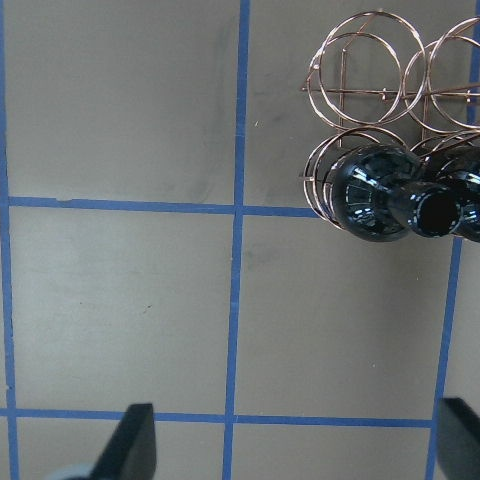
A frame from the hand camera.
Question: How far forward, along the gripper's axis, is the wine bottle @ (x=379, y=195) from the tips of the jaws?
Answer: 0.153 m

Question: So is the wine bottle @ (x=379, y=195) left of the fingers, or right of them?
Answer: right

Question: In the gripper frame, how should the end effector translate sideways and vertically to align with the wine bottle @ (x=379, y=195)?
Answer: right 0.068 m; up 0.074 m

